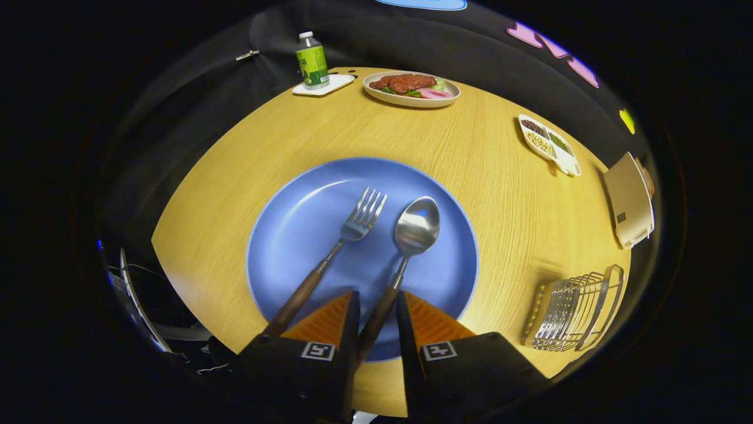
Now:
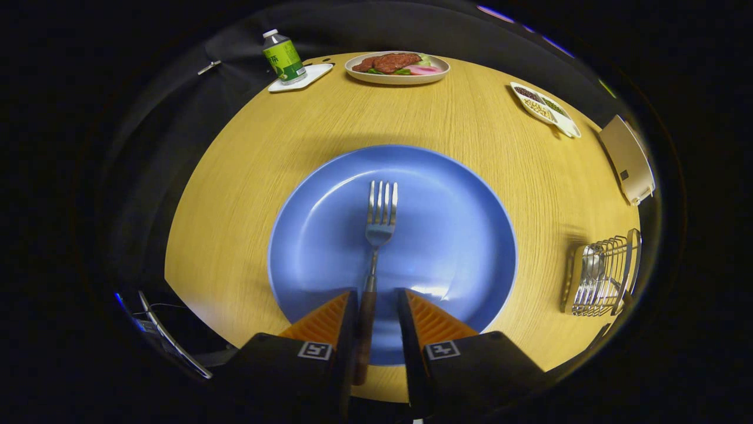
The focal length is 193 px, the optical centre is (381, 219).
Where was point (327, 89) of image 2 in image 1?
[342, 100]
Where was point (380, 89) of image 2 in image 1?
[388, 108]
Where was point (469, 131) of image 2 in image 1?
[459, 157]
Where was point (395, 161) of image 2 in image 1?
[381, 173]
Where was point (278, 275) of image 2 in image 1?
[254, 257]
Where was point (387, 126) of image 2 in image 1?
[384, 143]
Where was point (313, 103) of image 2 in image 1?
[327, 112]
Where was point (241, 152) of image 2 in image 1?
[252, 144]
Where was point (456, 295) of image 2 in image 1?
hidden
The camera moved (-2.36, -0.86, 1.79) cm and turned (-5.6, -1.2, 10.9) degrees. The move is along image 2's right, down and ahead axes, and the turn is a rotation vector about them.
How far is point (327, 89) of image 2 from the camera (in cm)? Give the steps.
Same point in image 1: (342, 100)
Lens distortion: too large to triangulate
Estimated depth ≈ 26.0 cm
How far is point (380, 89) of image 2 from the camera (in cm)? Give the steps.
Same point in image 1: (388, 108)
Lens distortion: too large to triangulate
Estimated depth ≈ 24.4 cm
